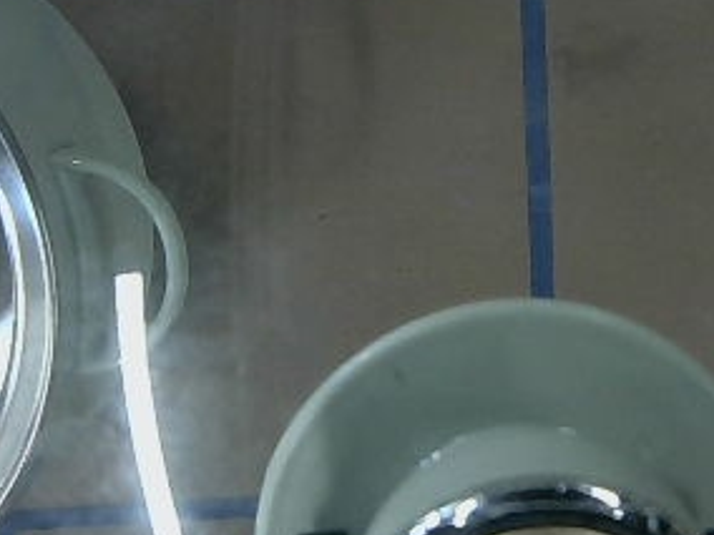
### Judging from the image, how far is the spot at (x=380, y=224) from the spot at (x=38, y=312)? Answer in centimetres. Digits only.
15.3

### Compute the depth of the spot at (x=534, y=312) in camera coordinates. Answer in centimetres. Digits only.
15.0

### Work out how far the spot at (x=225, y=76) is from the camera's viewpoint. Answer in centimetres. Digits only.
47.5

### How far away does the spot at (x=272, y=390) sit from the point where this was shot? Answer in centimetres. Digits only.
49.1

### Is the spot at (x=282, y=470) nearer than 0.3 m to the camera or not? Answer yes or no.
yes

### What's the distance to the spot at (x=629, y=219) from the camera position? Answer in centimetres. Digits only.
48.1

